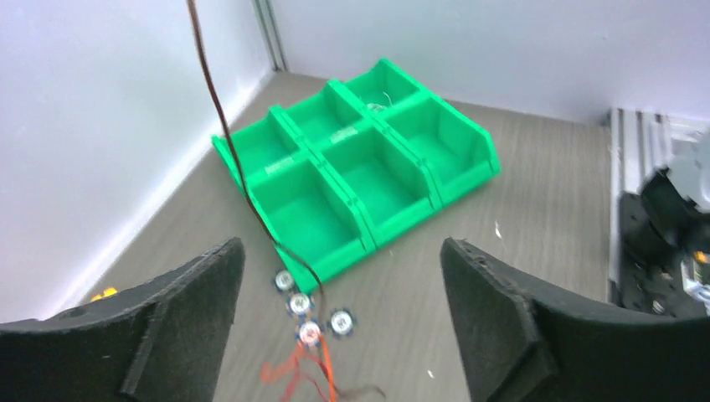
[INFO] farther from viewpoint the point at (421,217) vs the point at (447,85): The point at (447,85)
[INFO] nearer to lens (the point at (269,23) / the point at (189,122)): The point at (189,122)
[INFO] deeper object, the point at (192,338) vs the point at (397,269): The point at (397,269)
